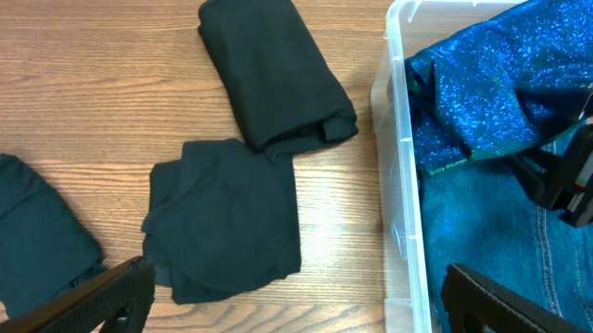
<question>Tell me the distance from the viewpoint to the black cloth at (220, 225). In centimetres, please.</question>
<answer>The black cloth at (220, 225) has a depth from the camera of 31.8 cm.</answer>
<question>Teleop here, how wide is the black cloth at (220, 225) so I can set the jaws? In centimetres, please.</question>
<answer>The width of the black cloth at (220, 225) is 16.4 cm.</answer>
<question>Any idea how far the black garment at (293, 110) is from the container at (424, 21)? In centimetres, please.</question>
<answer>The black garment at (293, 110) and the container at (424, 21) sit about 16.4 cm from each other.</answer>
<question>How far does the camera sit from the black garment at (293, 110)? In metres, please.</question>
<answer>The depth of the black garment at (293, 110) is 0.335 m.</answer>
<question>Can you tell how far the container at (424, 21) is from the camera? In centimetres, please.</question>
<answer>Relative to the camera, the container at (424, 21) sits at a depth of 30.9 cm.</answer>
